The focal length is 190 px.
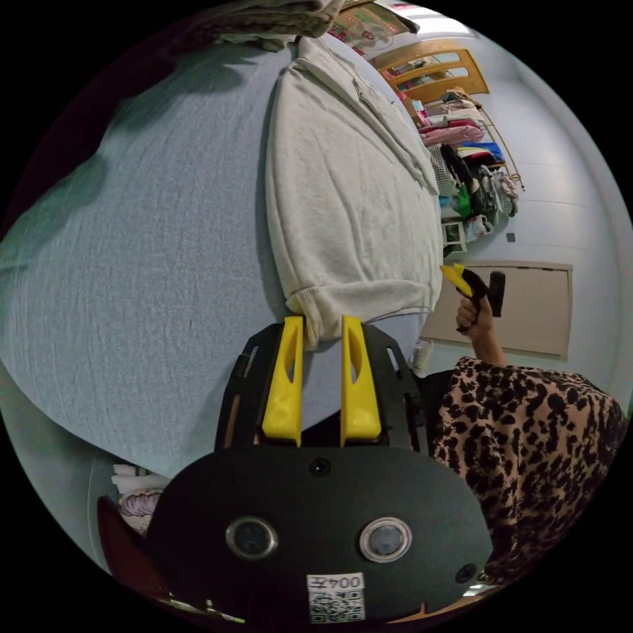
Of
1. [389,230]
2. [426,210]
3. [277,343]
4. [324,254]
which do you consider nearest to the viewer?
[277,343]

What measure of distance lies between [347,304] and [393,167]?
0.36m

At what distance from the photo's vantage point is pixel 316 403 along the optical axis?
234 mm

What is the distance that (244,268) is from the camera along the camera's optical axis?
0.16 meters

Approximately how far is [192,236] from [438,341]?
10.007 ft

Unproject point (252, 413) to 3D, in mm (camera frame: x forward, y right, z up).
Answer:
(65, -26, -36)

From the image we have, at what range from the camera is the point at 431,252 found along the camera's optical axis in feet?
1.60

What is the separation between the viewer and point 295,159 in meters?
0.16

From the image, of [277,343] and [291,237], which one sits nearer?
[277,343]

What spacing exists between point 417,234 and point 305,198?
35.2 centimetres

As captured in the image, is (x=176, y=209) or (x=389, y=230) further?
(x=389, y=230)

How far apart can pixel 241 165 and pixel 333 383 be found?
0.28m

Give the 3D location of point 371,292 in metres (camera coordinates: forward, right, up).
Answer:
(0.270, 0.080, 0.045)

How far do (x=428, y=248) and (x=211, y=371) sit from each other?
1.917ft

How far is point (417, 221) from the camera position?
40.3 cm

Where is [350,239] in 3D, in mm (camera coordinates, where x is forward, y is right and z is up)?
(234, 44, 111)

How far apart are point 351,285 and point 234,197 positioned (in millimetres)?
171

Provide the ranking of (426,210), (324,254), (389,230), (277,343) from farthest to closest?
(426,210)
(389,230)
(324,254)
(277,343)

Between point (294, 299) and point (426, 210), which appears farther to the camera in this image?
point (426, 210)

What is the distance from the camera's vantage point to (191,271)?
0.13m

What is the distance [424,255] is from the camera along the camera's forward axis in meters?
0.44

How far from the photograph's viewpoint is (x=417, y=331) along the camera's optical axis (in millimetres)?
445

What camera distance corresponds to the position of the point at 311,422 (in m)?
0.23
